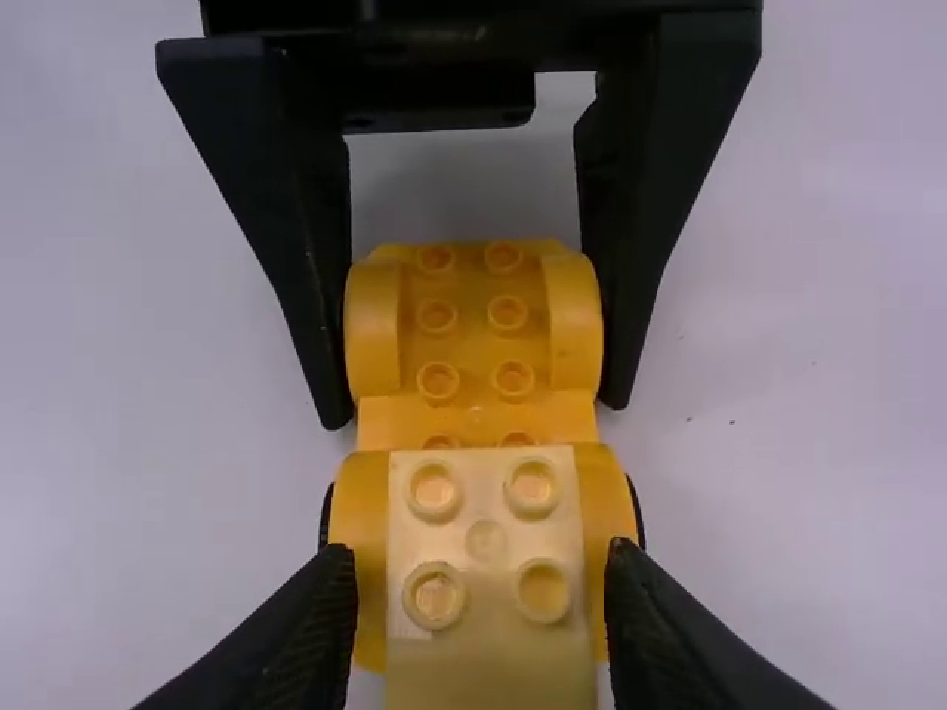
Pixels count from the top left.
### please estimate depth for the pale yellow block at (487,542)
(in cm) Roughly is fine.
9 cm

